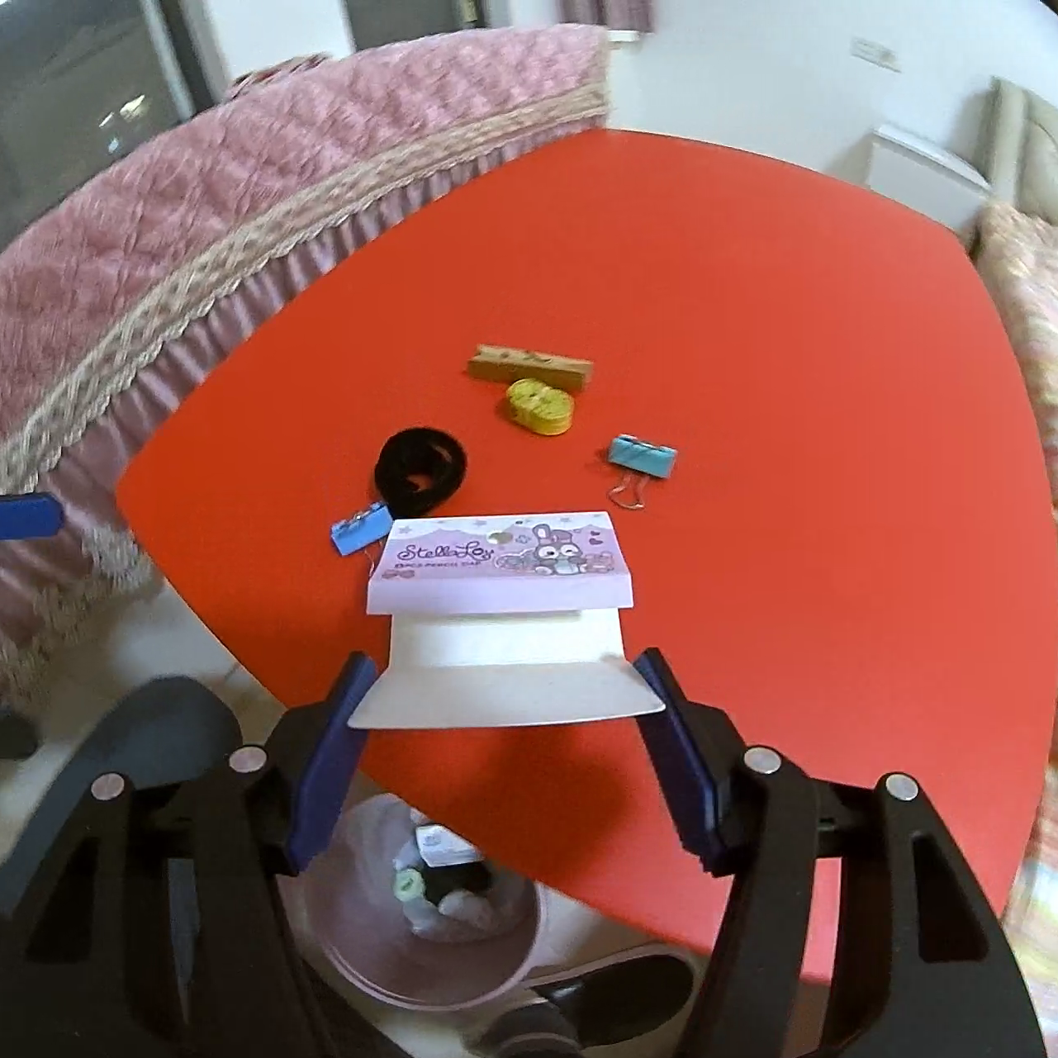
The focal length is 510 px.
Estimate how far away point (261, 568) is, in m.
0.21
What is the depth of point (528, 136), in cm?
46.3
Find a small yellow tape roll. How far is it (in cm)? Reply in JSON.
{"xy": [539, 408], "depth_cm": 21.9}
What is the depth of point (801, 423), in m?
0.21
